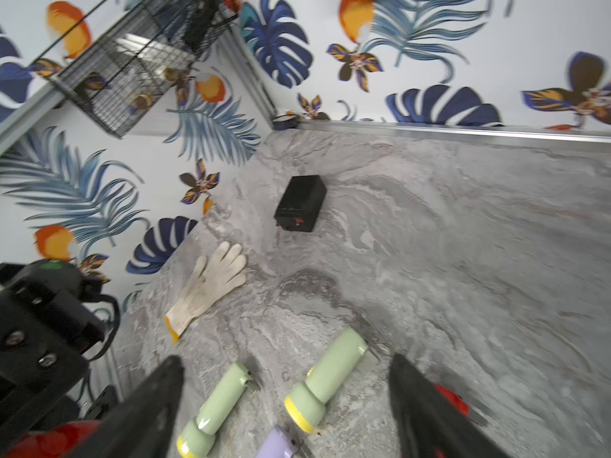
how far away is the spot at pixel column 583, row 56 from the camera in this shot
Answer: Along the camera's viewing axis, the spot at pixel column 583, row 56 is 34.4 cm out.
how far away is the spot at pixel column 96, row 407 from the camera in this shot
Answer: Along the camera's viewing axis, the spot at pixel column 96, row 407 is 48.9 cm out.
how far away is the spot at pixel column 76, row 220 from the camera in this shot
Answer: Along the camera's viewing axis, the spot at pixel column 76, row 220 is 56.4 cm out.
how far away is the spot at pixel column 590, row 391 from the camera in this shot
Answer: Along the camera's viewing axis, the spot at pixel column 590, row 391 is 25.5 cm out.
how far away is the spot at pixel column 439, row 399 from the camera in this shot
Answer: Along the camera's viewing axis, the spot at pixel column 439, row 399 is 7.7 cm out.
how far away is the spot at pixel column 389, row 213 from the camera in this shot
Answer: Along the camera's viewing axis, the spot at pixel column 389, row 213 is 44.7 cm out.
I'm wondering how far the spot at pixel column 389, row 213 is from the spot at pixel column 439, row 399.
Answer: The direct distance between the spot at pixel column 439, row 399 and the spot at pixel column 389, row 213 works out to 39.0 cm.
